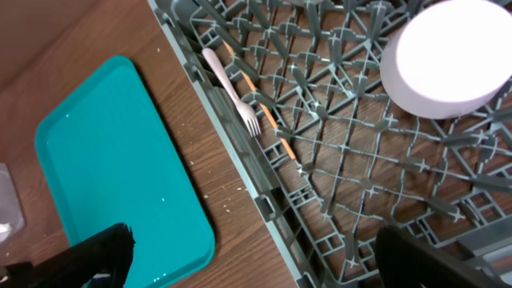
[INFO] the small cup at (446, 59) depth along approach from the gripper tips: 17 cm.
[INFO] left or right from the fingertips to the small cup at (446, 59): Right.
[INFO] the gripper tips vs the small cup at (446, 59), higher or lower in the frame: Lower.
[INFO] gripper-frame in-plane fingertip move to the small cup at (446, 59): Right by 17 cm, up by 4 cm.
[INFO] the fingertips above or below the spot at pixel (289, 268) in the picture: Above.
